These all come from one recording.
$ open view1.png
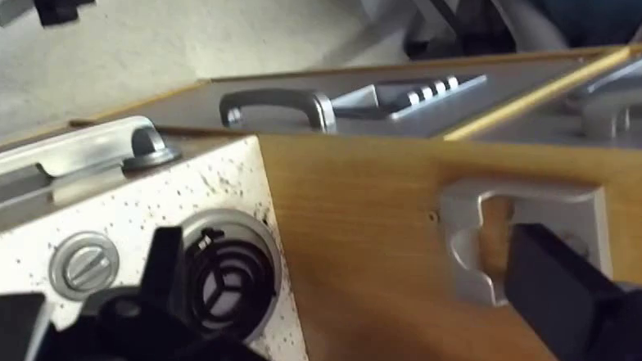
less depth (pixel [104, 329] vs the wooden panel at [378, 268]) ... pixel [104, 329]
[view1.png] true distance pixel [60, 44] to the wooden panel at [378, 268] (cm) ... 71.2
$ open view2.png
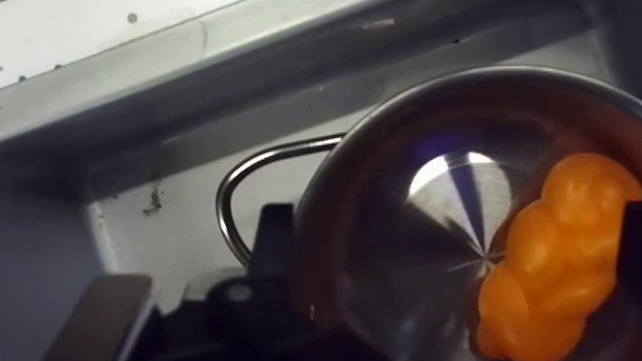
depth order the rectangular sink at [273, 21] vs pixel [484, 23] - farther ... pixel [484, 23]
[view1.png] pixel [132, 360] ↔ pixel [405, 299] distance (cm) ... 38.6
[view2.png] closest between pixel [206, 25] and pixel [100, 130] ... pixel [206, 25]
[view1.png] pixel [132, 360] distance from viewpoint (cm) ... 10.0
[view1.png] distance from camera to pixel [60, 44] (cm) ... 93.1
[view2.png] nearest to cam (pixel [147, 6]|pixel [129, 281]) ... pixel [129, 281]
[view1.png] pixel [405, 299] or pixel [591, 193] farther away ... pixel [405, 299]
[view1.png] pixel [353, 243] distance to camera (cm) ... 48.8
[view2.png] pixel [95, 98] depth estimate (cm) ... 20.8
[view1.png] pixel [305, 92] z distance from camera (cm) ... 51.2
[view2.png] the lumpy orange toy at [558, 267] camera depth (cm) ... 18.4
